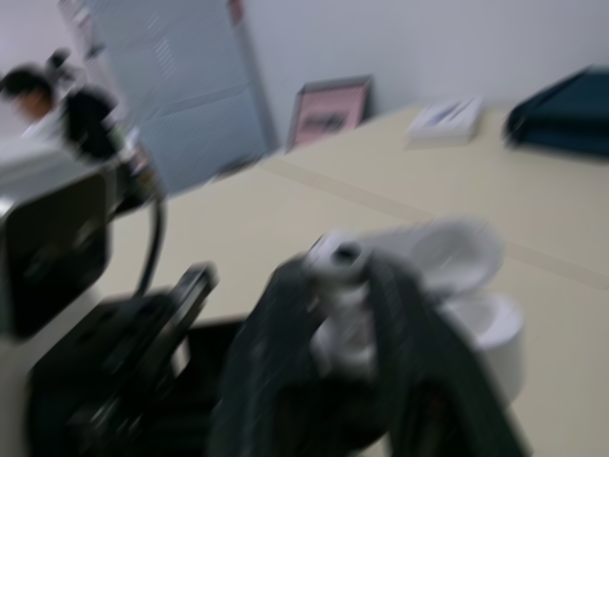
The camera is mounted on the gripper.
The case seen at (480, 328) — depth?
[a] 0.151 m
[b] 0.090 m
[b] 0.090 m
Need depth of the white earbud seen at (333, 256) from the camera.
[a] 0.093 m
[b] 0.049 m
[a] 0.093 m
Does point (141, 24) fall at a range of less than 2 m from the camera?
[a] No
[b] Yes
[b] Yes
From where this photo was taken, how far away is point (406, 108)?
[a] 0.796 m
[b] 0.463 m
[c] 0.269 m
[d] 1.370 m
[a] 0.796 m
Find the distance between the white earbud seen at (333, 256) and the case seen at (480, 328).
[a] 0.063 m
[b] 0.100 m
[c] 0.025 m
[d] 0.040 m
[d] 0.040 m
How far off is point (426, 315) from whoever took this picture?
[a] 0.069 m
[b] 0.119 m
[a] 0.069 m
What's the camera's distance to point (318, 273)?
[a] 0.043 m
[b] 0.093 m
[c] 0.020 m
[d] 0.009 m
[b] 0.093 m
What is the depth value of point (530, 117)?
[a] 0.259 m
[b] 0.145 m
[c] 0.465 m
[c] 0.465 m
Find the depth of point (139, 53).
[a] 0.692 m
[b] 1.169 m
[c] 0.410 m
[b] 1.169 m
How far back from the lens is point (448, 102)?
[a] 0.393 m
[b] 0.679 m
[b] 0.679 m
